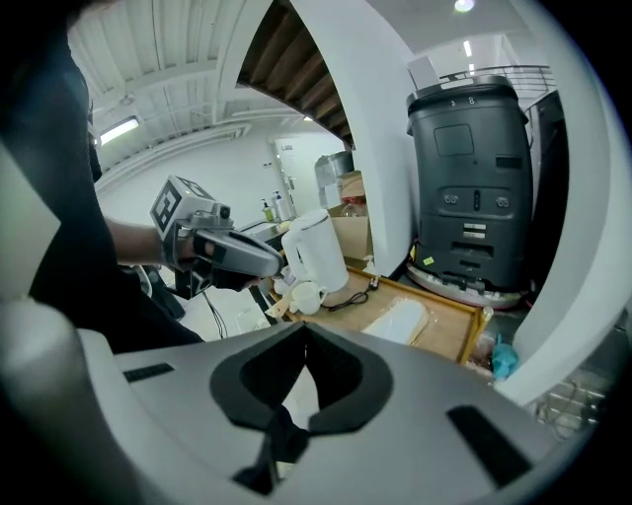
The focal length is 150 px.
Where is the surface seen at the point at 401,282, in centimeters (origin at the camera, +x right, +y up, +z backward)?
(60.7, -20.3, -88.7)

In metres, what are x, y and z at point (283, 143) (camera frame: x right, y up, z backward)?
(-0.597, 2.555, -3.048)

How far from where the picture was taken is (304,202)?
3568 mm

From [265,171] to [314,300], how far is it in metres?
3.357

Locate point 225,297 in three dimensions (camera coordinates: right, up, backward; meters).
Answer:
(-1.249, -0.681, -2.020)

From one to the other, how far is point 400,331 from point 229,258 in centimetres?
34.6

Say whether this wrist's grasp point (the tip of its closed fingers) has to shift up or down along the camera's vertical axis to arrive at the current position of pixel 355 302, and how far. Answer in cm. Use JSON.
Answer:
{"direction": "down", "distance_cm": 10.0}

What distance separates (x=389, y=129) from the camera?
0.636 meters

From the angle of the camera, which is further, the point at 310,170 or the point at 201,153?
the point at 310,170

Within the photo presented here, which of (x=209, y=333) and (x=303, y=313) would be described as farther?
(x=209, y=333)

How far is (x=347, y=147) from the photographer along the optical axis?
2595 mm

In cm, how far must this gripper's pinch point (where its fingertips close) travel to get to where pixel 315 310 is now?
36.3

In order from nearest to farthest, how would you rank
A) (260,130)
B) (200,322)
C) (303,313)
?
1. (303,313)
2. (200,322)
3. (260,130)

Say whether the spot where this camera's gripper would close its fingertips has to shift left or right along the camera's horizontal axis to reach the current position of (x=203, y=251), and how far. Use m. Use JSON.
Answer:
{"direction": "left", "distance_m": 0.113}

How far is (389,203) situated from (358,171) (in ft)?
2.131

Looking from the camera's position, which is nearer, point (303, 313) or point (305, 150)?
point (303, 313)

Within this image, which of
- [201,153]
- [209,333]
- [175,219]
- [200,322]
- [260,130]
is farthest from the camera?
[260,130]

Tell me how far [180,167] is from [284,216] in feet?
9.679

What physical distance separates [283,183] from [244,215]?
3.791 ft

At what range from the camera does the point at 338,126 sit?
207.8cm

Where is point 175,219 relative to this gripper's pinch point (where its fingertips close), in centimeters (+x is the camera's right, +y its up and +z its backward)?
(-14.8, 9.1, -3.1)

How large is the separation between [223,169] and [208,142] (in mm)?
628

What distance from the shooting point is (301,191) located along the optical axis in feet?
11.426

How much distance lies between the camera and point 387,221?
742 millimetres

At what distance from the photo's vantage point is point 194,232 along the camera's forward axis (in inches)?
5.77

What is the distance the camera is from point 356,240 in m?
0.895

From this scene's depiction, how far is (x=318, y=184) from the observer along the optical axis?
2095 mm
